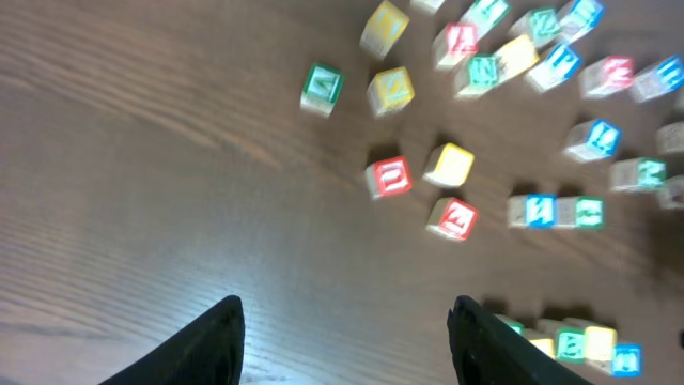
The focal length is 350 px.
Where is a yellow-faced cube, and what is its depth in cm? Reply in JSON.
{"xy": [450, 164], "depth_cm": 31.8}
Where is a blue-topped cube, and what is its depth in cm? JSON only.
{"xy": [627, 351], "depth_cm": 33.6}
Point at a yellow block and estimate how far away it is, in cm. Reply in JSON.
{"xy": [392, 80], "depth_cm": 31.5}
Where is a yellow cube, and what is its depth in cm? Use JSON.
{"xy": [388, 21], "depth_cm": 31.7}
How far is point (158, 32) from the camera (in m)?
0.32
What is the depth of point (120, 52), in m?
0.31
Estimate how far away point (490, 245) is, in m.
0.35
